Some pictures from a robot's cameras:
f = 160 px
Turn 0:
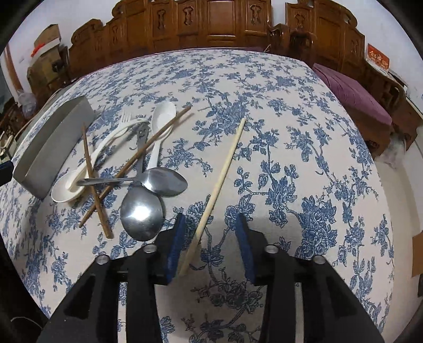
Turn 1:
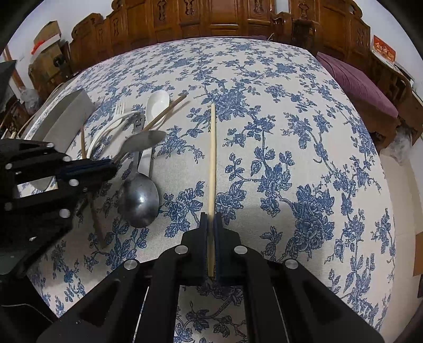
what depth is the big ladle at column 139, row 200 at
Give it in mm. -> 135 millimeters
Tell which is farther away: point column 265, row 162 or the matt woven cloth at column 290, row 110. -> the matt woven cloth at column 290, row 110
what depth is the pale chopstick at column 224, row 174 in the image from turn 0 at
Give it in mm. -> 162 millimeters
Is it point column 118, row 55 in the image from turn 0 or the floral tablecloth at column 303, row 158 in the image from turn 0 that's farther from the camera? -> point column 118, row 55 in the image from turn 0
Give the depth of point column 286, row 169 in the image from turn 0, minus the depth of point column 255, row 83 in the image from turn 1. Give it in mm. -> -66 millimeters
